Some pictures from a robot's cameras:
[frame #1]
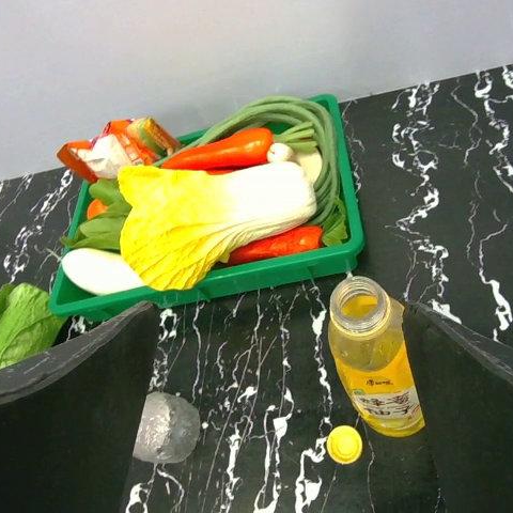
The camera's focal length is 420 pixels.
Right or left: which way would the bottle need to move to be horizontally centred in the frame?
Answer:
Right
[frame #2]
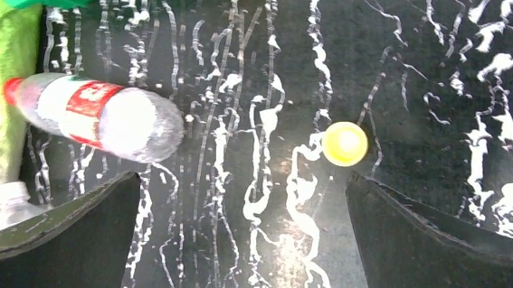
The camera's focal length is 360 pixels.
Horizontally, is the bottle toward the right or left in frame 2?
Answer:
Left
